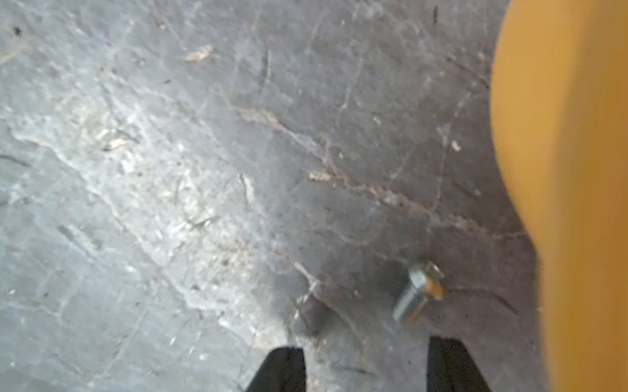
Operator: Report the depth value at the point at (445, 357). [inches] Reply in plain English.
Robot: Looking through the camera, the point at (445, 357) is about 3.7 in away.
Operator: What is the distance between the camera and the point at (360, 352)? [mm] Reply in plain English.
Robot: In this image, the depth of the point at (360, 352) is roughly 114 mm.
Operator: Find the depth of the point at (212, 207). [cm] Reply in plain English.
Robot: The point at (212, 207) has a depth from the camera of 10.4 cm.
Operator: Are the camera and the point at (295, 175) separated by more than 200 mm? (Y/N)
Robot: N
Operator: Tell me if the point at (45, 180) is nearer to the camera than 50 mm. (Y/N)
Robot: N
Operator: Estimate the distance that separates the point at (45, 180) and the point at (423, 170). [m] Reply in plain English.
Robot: distance from the point at (45, 180) to the point at (423, 170) is roughly 0.079 m
